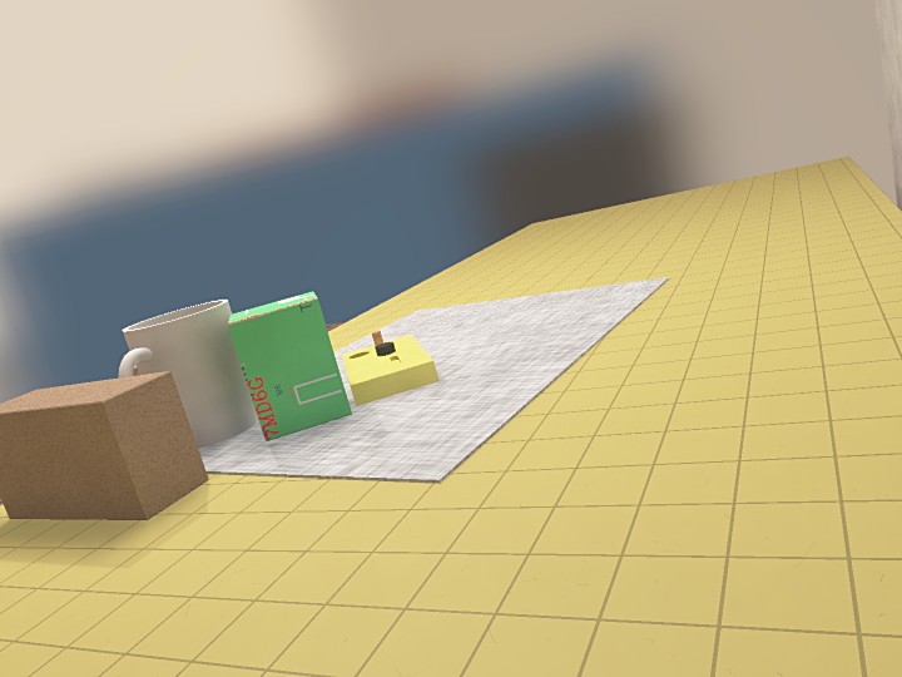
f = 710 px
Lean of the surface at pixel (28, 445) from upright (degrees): 0
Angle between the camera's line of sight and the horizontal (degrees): 12
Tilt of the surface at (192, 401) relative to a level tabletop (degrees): 85
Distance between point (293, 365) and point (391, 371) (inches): 3
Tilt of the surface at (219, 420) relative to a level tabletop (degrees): 84
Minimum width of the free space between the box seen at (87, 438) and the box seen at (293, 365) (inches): 2
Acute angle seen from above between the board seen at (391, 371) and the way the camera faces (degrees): 9
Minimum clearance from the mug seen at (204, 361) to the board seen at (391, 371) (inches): 3
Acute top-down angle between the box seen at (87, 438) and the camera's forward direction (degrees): 60
